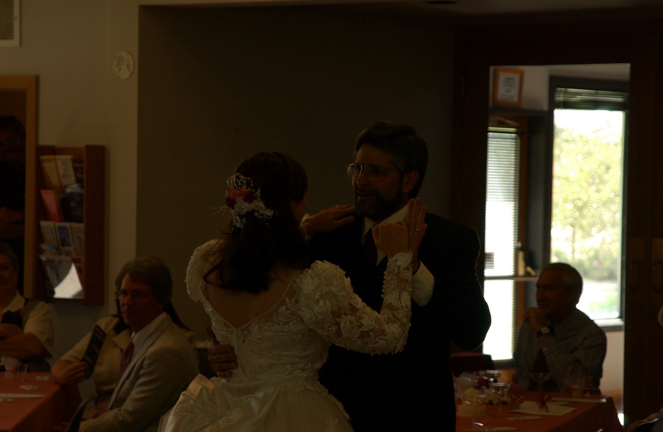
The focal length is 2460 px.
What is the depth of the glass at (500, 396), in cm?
1000.0
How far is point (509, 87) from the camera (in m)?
18.085
